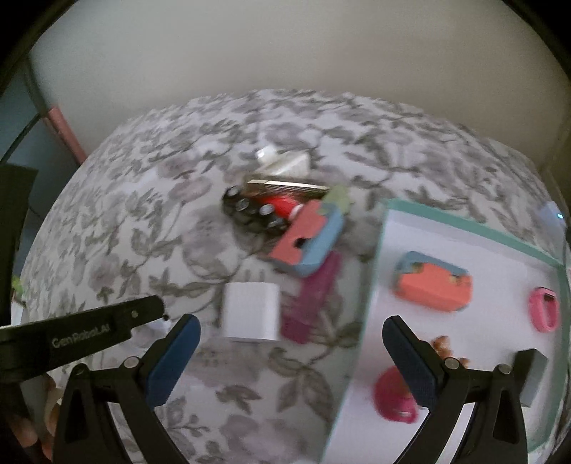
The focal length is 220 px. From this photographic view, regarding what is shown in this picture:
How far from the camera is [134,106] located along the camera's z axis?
514 millimetres

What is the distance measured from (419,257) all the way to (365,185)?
0.344 feet

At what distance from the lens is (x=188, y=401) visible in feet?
0.46

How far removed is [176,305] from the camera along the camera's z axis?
0.18 meters

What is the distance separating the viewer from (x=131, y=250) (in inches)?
8.81

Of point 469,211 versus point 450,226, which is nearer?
point 450,226

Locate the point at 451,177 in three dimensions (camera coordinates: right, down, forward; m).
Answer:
(0.213, -0.098, 0.219)

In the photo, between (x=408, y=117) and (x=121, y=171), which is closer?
(x=408, y=117)

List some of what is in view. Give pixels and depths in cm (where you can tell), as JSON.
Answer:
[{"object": "grey block", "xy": [534, 375]}, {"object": "teal-rimmed white tray", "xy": [464, 221], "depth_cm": 15.9}, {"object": "orange-and-blue block", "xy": [434, 284], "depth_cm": 14.1}, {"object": "pink ring", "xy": [544, 309]}]

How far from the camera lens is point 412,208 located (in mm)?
174

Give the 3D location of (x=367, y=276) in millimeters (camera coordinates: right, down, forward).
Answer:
(67, 21, 178)

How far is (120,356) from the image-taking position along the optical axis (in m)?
0.16

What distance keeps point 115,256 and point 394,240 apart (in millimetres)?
330

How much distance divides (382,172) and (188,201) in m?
0.24

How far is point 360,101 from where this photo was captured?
32.7cm

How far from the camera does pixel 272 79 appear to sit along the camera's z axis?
0.40 metres

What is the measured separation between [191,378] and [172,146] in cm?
37.3

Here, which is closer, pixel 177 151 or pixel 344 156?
pixel 344 156
